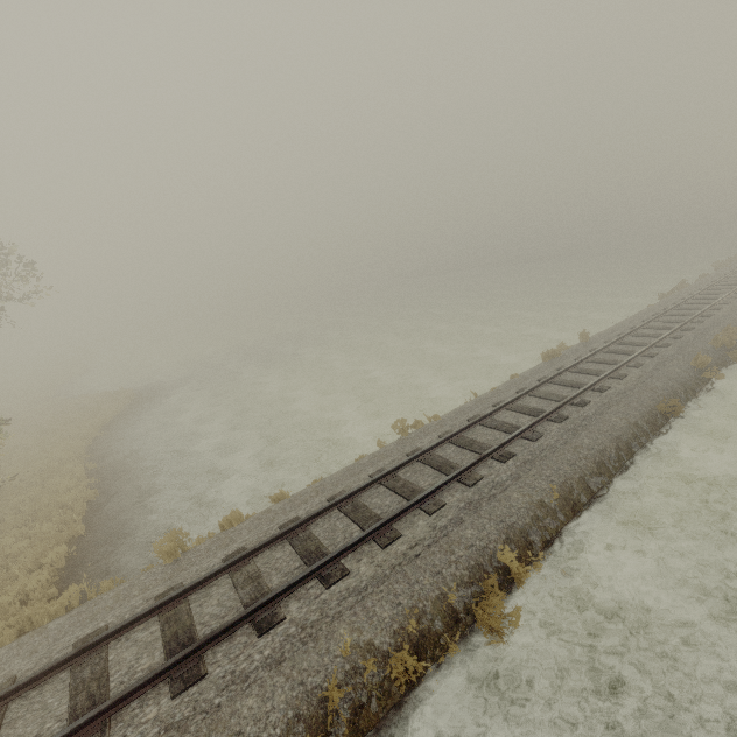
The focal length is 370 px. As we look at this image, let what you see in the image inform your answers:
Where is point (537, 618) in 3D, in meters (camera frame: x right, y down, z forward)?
(3.21, 4.77, 7.09)

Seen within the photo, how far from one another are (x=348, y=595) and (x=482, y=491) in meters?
4.07

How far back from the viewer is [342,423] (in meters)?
17.2

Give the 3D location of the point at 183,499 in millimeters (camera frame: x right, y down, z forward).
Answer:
(-6420, 4562, 12965)

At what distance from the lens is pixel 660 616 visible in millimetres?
6788

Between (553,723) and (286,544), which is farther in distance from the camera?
(286,544)

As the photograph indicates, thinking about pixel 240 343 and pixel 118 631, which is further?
pixel 240 343

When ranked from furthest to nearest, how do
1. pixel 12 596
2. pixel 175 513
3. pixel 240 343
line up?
pixel 240 343, pixel 175 513, pixel 12 596

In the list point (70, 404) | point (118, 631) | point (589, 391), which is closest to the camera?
point (118, 631)

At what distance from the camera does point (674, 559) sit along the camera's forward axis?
787 cm

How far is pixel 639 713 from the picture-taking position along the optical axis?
5497mm

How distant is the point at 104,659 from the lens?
262 inches

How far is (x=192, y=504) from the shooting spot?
12596 millimetres

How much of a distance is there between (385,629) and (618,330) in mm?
19586

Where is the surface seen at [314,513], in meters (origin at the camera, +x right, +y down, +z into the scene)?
(-1.34, 3.59, 9.20)

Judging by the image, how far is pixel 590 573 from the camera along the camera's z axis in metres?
7.86

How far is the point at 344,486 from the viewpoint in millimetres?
10475

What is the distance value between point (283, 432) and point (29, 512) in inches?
360

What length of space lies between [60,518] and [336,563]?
35.2 feet

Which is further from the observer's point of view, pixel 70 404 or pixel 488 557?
pixel 70 404

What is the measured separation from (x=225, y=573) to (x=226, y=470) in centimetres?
693
